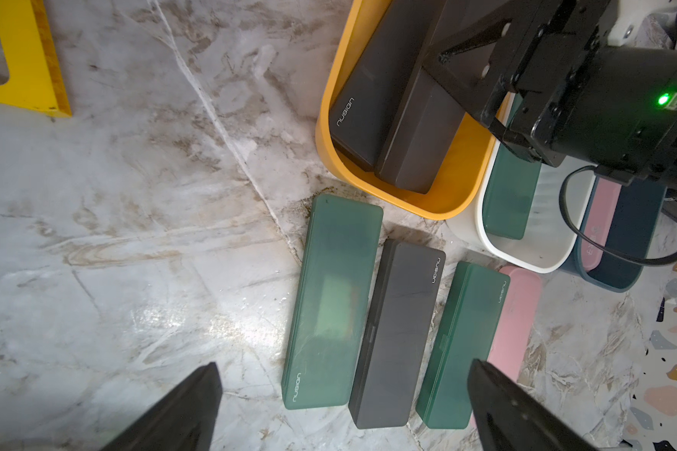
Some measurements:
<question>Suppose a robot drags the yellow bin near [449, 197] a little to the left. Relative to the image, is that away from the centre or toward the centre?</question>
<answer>toward the centre</answer>
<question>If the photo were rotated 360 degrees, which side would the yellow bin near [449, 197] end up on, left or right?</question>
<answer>right</answer>
